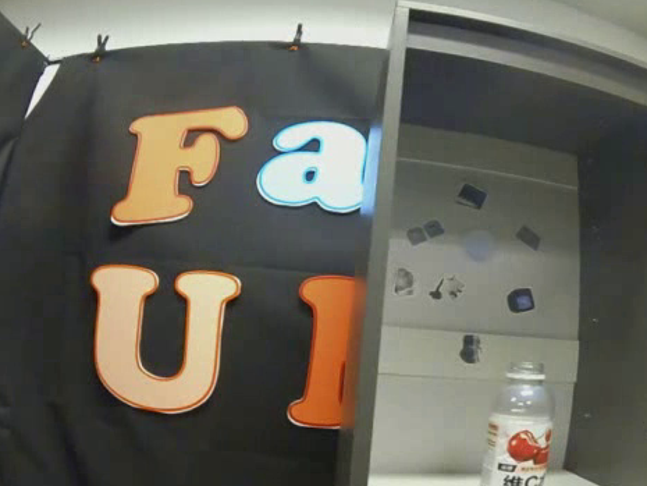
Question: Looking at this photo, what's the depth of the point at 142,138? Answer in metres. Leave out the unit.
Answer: 0.904

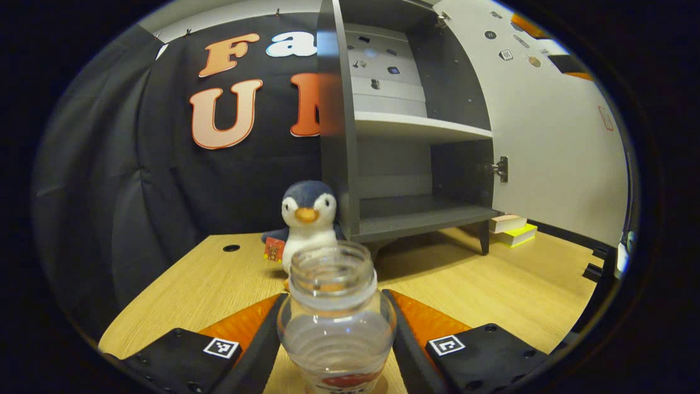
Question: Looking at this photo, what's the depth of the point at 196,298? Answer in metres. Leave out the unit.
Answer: 0.248

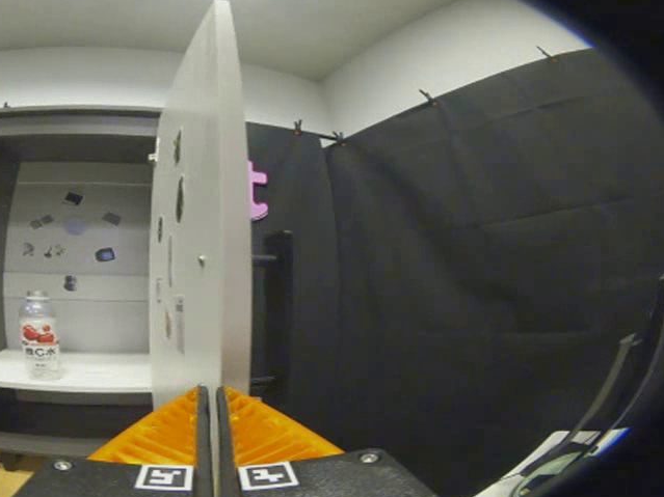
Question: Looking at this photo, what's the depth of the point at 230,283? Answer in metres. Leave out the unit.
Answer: 0.128

